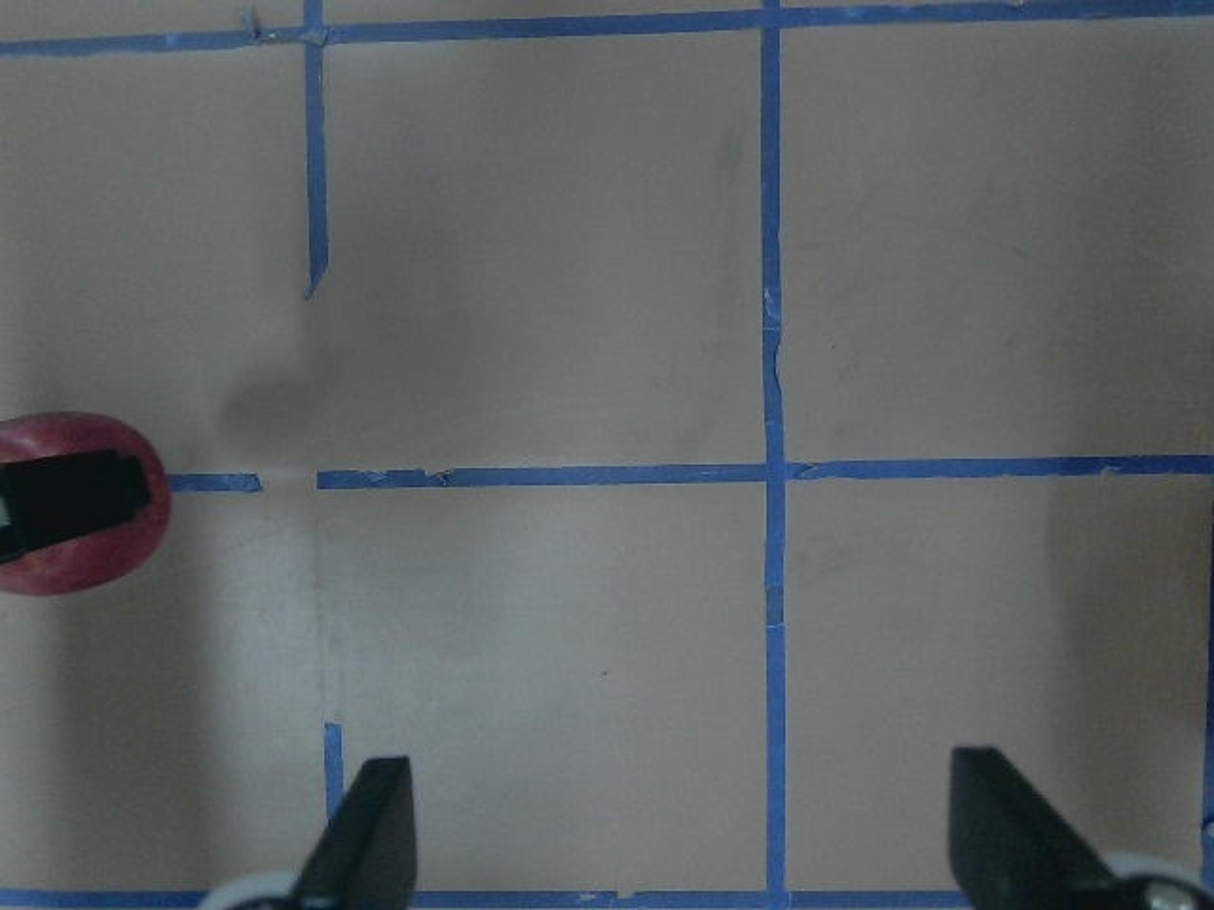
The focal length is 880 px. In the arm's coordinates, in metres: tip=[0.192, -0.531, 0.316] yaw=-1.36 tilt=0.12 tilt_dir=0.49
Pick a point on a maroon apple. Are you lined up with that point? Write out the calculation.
Maroon apple: pixel (99, 558)
Where the gripper would land: (656, 563)
Error right in the image ~ -0.254 m
Error up in the image ~ 0.018 m
Image right, in the arm's axes = (cos(yaw), sin(yaw)) = (cos(-1.36), sin(-1.36)) = (0.209, -0.978)
Image up, in the arm's axes = (-sin(yaw), cos(yaw)) = (0.978, 0.209)
Move = error right * image right + error up * image up = -0.254 * (0.209, -0.978) + 0.018 * (0.978, 0.209) = (-0.035, 0.252) m
Goal = tip + move = (0.192, -0.531) + (-0.035, 0.252) = (0.157, -0.279) m
Length of the move = sqrt((-0.035)**2 + 0.252**2) = 0.254 m
Lined up (within 0.02 m)? 0.254 >= 0.02, so no
